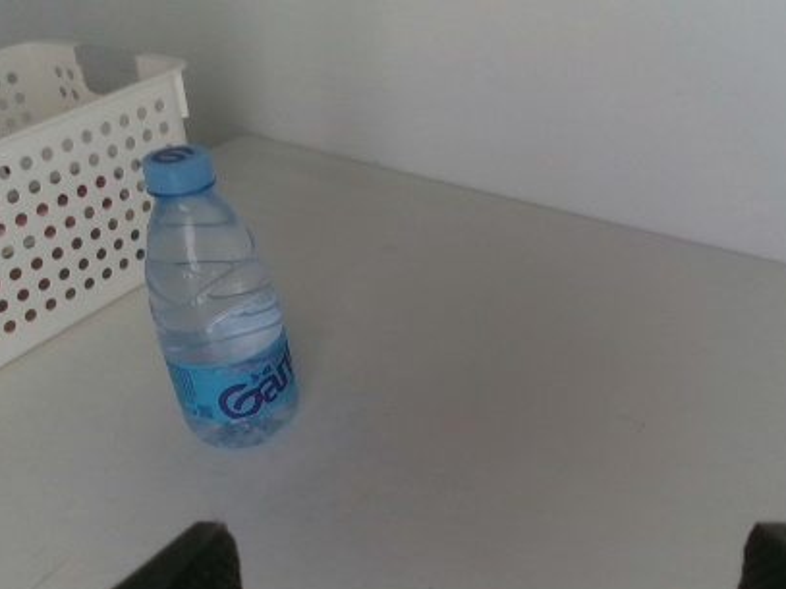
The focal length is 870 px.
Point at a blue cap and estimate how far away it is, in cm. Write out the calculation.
Pixel: (180, 174)
Opposite edges: (146, 176), (210, 163)
Span in the image = √((210 − 146)² + (176 − 163)²) = 65 px
Physical span ≈ 2.9 cm
Distance = focal length × physical span ÷ span in the image = 870 × 2.9 ÷ 65 = 38.8 cm
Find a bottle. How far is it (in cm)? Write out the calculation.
Pixel: (215, 302)
Opposite edges: (171, 146), (252, 444)
Span in the image = √((252 − 171)² + (444 − 146)²) = 309 px
Physical span ≈ 16.6 cm
Distance = focal length × physical span ÷ span in the image = 870 × 16.6 ÷ 309 = 46.7 cm
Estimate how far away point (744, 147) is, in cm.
58.0
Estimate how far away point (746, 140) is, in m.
0.576
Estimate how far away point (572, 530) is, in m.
0.419
